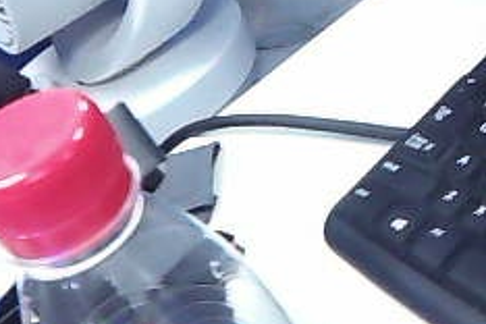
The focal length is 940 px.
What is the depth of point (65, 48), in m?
0.70
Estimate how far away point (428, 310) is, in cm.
40.7
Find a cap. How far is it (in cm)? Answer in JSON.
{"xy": [44, 173], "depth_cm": 16.6}
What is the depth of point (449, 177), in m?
0.43
